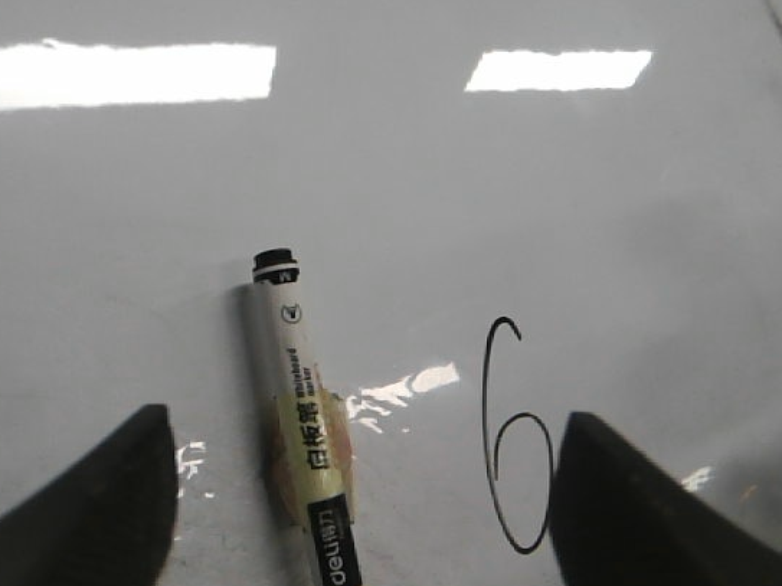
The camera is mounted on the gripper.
Prompt: With depth held fixed, what translation aligns the gripper with the marker at [323, 516]? Round it. Say it as you would aloud.
Response: left: one centimetre / down: eight centimetres

Prompt: How far must the jaws travel forward to reach the level of the marker at [323, 516]? Round it. Say it as you would aloud.
Response: eight centimetres

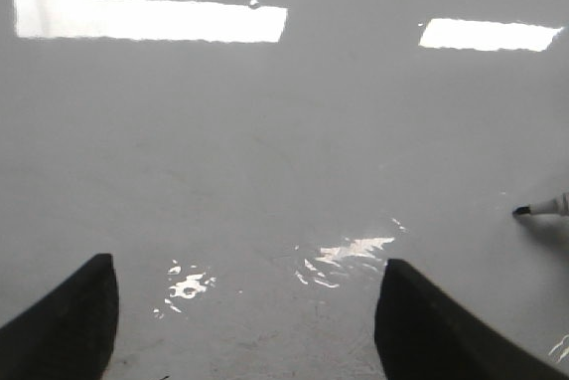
Prompt: How far must the jaws travel forward to reach the level of the marker at [554, 206]? Round it. Say it as you would aloud.
Response: seventeen centimetres

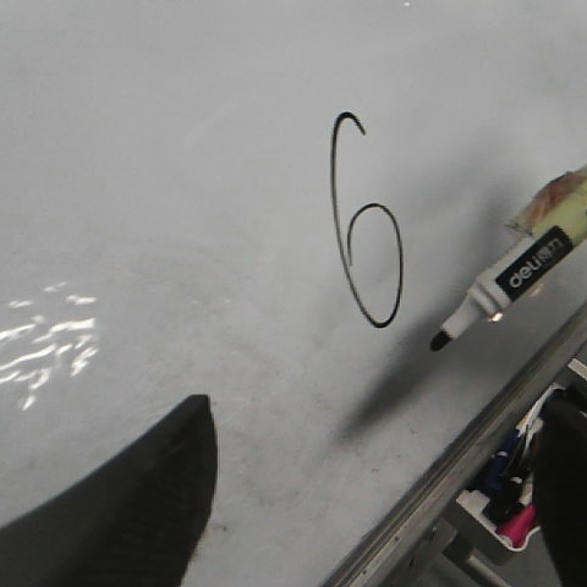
Prompt: How far must the jaws travel forward to reach the level of the marker at [574, 204]? Round it. Say it as you would aloud.
Response: eight centimetres

